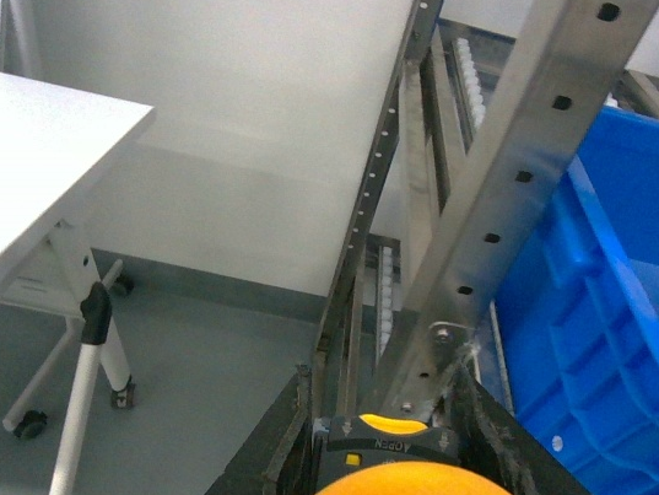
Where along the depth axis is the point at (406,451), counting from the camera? ~3.4 inches
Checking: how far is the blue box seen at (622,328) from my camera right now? ~10.9 inches
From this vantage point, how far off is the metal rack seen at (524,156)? ~12.5 inches
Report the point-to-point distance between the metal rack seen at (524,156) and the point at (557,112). ~1.2 inches
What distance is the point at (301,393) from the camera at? ~3.3 inches
